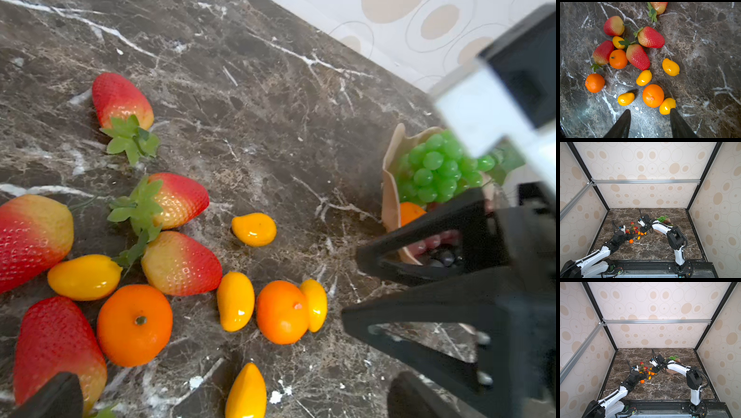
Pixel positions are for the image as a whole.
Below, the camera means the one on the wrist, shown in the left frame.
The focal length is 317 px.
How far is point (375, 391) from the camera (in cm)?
27.8
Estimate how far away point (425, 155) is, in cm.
34.4
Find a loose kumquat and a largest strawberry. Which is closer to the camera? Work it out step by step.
Loose kumquat: pixel (245, 399), depth ~ 19.8 cm
Largest strawberry: pixel (13, 245), depth ~ 16.5 cm
Depths: 16.5 < 19.8
Answer: largest strawberry
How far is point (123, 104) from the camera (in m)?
0.231
